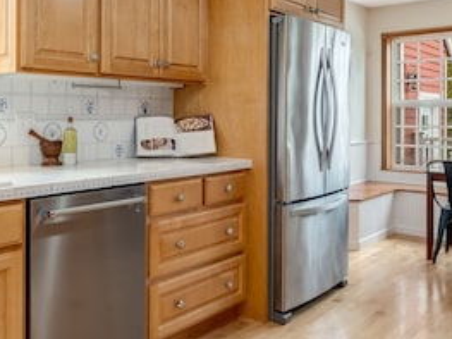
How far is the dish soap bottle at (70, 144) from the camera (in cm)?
281.2
